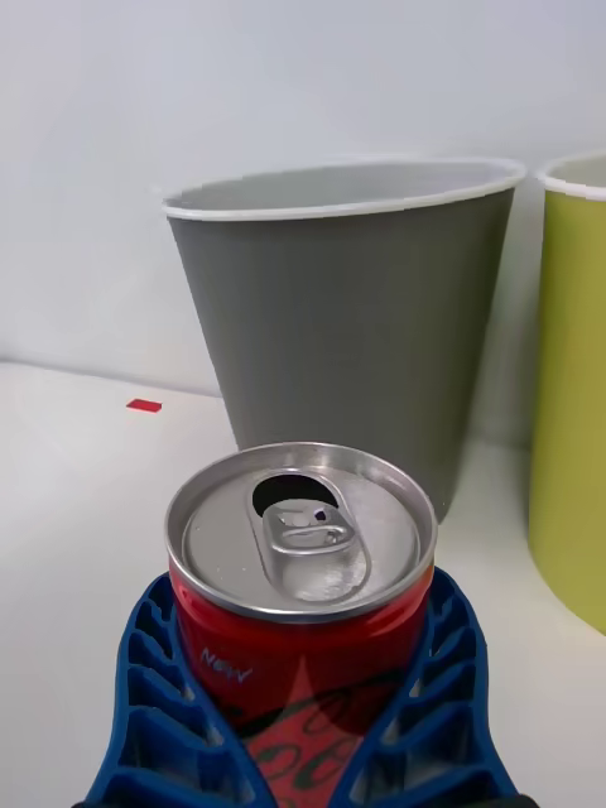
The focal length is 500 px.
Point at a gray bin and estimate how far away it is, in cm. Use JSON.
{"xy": [379, 309], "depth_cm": 22.9}
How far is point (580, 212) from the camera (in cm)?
19.5
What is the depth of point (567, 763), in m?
0.221
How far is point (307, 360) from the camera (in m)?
0.251
